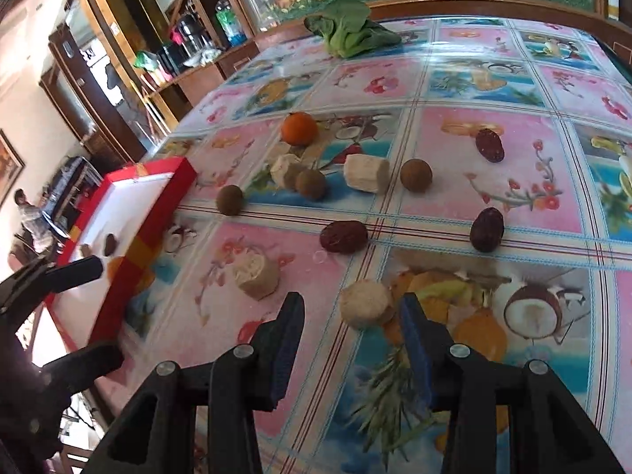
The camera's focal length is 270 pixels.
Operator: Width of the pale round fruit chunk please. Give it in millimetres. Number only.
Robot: 26
